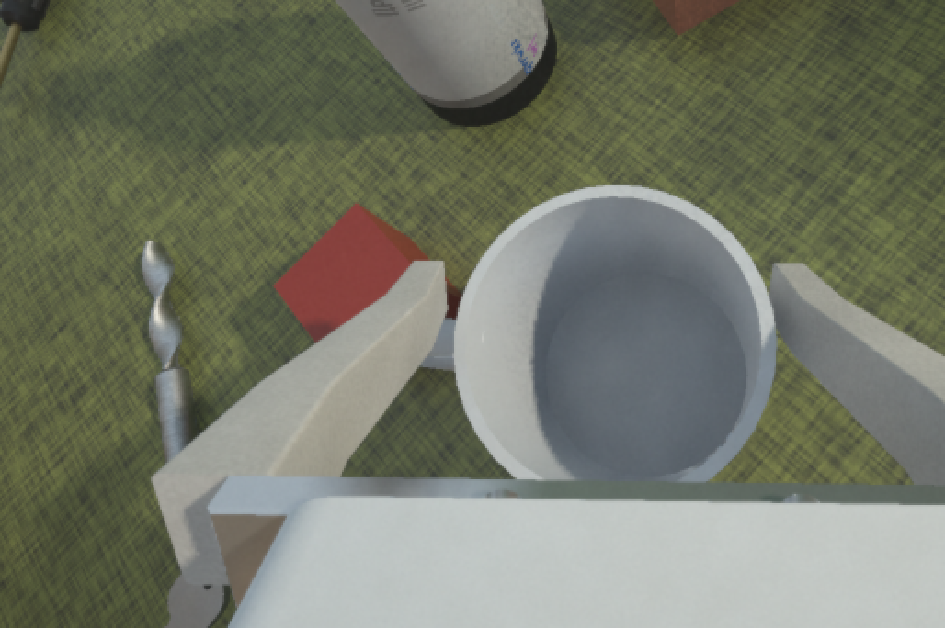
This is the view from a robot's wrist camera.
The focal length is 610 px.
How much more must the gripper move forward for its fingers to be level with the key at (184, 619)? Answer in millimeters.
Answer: 16 mm
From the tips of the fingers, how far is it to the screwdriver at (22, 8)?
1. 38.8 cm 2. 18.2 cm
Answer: 1
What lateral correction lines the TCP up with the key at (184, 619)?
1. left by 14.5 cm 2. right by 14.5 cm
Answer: 1
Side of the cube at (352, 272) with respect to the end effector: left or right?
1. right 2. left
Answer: 2
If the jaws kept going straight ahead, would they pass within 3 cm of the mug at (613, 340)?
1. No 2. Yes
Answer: 1
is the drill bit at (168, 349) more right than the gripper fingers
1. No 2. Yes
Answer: 1
